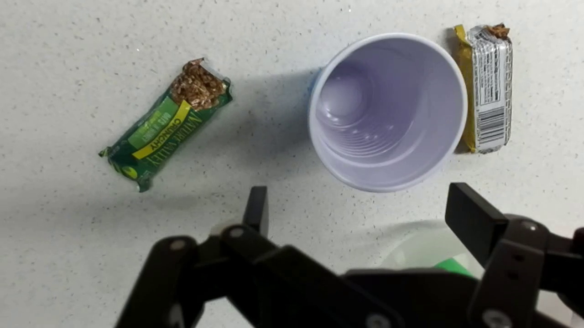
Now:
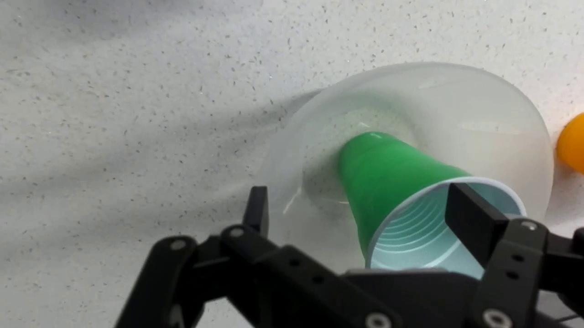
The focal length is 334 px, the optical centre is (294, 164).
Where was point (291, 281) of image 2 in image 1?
on the gripper
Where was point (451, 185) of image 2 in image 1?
on the gripper
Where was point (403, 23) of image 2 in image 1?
hidden
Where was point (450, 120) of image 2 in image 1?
hidden
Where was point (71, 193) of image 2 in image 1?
hidden
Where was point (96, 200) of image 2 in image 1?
hidden
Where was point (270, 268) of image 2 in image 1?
on the gripper
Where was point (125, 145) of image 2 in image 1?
hidden
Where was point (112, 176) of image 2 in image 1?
hidden
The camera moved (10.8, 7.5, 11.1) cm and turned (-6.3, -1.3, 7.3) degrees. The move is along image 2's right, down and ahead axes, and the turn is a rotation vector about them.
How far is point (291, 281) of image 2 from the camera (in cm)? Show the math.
Same point in image 1: it moves with the camera, so can't triangulate
Depth by eye ≈ 8.6 cm
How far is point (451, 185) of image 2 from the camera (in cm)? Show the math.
Same point in image 1: it moves with the camera, so can't triangulate
Depth by eye ≈ 15.8 cm
